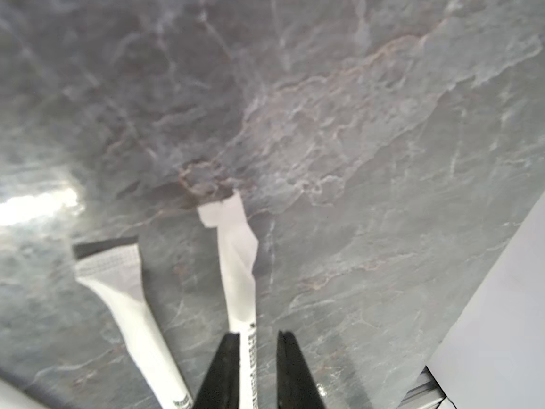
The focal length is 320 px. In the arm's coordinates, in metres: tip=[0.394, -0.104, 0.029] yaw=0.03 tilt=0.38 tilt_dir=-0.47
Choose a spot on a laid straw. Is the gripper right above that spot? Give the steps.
Laid straw: at (237, 270)
Going straight down, the gripper lands at: (245, 316)
Gap right in the picture ≈ -0.002 m
Gap up in the picture ≈ 0.022 m
Picture right, in the arm's axes = (cos(yaw), sin(yaw)) = (cos(0.03), sin(0.03)) = (1.000, 0.030)
Picture up, in the arm's axes = (-sin(yaw), cos(yaw)) = (-0.030, 1.000)
Move = gap right × picture right + gap up × picture up = -0.002 × (1.000, 0.030) + 0.022 × (-0.030, 1.000) = (-0.003, 0.022) m
Target = tip + move = (0.394, -0.104) + (-0.003, 0.022) = (0.391, -0.082) m
Length of the move = √((-0.003)² + 0.022²) = 0.022 m
Lined up (within 0.02 m)? 0.022 ≥ 0.02, so no
